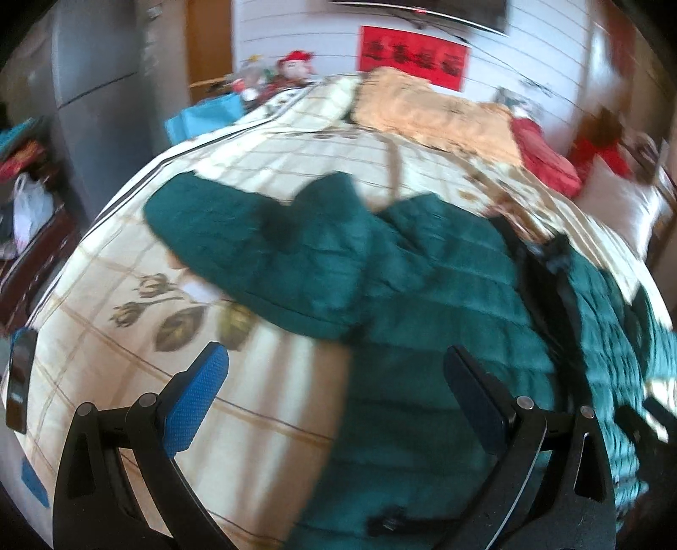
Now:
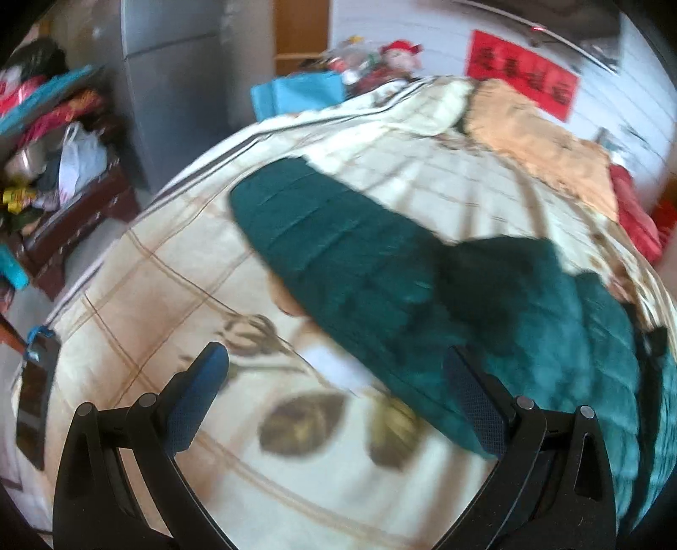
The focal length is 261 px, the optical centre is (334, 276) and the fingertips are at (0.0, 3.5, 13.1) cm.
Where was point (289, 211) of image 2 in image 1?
[180, 208]
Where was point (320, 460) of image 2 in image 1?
[189, 348]
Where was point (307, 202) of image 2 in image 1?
[190, 199]
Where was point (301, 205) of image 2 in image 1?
[186, 202]
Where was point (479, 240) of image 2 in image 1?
[300, 193]
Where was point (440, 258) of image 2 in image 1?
[269, 212]
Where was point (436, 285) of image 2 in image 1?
[259, 228]
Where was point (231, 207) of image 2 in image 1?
[145, 216]
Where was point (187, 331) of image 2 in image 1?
[118, 293]
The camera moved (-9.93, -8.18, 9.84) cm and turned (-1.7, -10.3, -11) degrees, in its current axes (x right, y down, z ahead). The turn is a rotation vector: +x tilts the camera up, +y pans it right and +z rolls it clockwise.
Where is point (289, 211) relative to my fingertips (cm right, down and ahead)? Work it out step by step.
Same point in image 1: (180, 208)
Lens distortion: too large to triangulate
Depth by eye ≈ 25.3 cm
Right of the camera ≈ -4.5 cm
Down from the camera ≈ -6.5 cm
Offset = (right, down, depth) - fingertips = (-4.5, -6.5, 25.3) - (0.0, 3.5, 13.1) = (-4.5, -10.0, 12.2) cm
If I closed now, would that point be between the fingertips? no
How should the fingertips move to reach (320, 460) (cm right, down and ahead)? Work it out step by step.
Same point in image 1: (189, 348)
Lens distortion: too large to triangulate
Depth by eye ≈ 13.9 cm
Right of the camera ≈ -0.9 cm
Down from the camera ≈ 12.0 cm
Offset = (right, down, depth) - fingertips = (-0.9, 12.0, 13.9) - (0.0, 3.5, 13.1) = (-0.9, 8.5, 0.8) cm
If I closed now, would that point be between the fingertips? no
